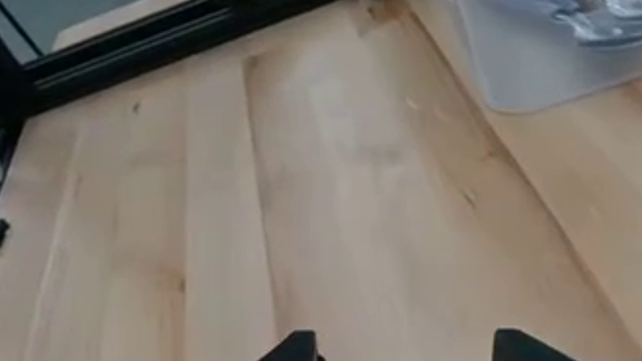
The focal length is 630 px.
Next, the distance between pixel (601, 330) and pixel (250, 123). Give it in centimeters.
27.5

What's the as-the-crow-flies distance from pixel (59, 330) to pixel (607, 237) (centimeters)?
28.3

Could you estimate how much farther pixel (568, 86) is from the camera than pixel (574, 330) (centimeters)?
10.6

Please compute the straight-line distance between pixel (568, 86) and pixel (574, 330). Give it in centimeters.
15.8

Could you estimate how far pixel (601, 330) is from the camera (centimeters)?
24.0

